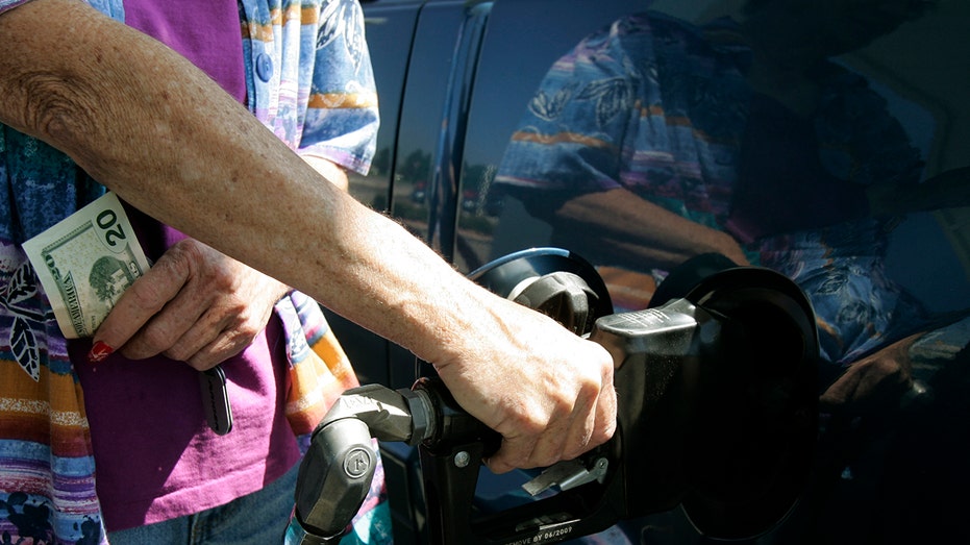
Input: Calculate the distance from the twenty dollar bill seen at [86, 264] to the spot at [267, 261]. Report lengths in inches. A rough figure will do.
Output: 5 inches
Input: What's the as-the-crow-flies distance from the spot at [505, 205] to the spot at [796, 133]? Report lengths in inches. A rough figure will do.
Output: 10 inches
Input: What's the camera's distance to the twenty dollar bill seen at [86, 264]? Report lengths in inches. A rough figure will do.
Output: 30 inches
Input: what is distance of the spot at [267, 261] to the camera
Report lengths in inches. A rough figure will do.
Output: 28 inches
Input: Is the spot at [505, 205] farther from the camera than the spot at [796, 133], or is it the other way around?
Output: the spot at [505, 205]
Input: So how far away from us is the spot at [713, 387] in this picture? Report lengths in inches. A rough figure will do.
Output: 32 inches
